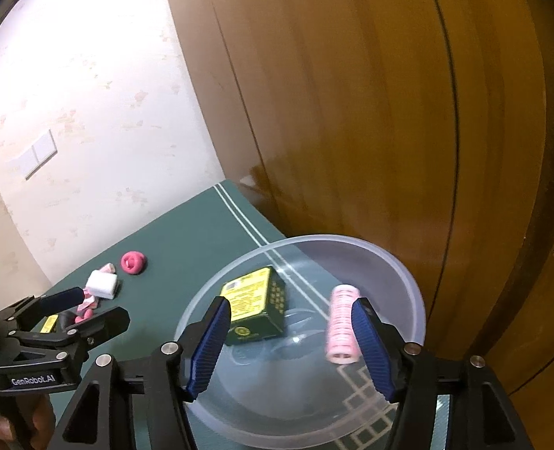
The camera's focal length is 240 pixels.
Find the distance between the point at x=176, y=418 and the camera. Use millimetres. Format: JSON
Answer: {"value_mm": 42}
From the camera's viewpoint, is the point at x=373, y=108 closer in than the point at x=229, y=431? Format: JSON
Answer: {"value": false}
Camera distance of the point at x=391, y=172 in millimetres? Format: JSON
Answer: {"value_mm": 192}
